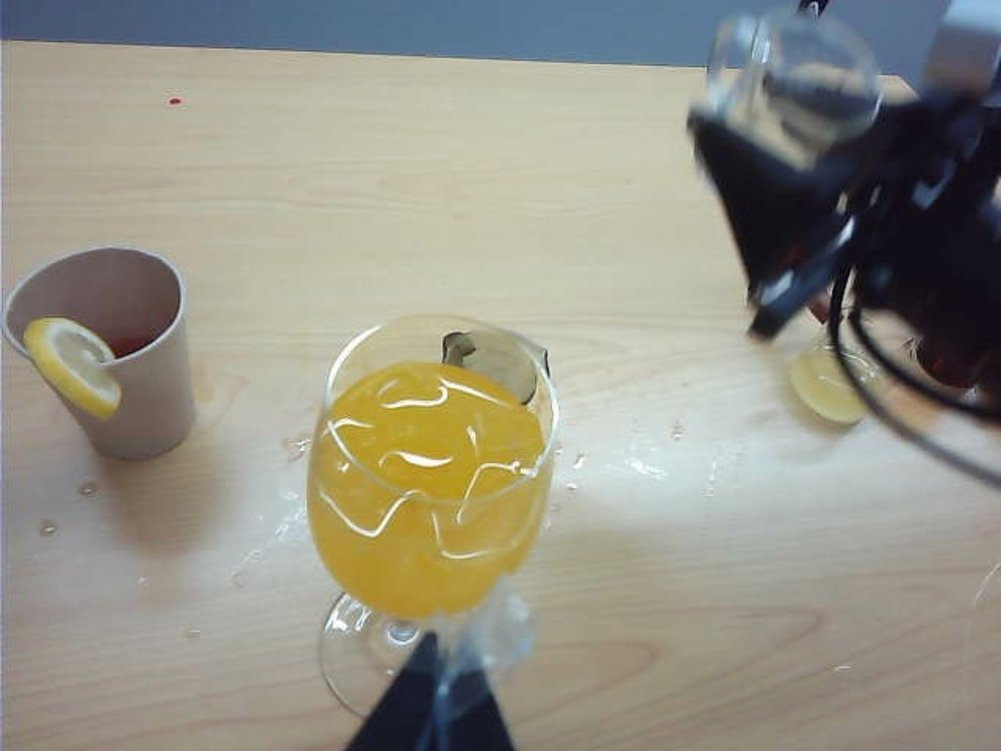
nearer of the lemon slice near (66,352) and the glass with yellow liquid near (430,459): glass with yellow liquid
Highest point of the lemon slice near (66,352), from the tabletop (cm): 11.6
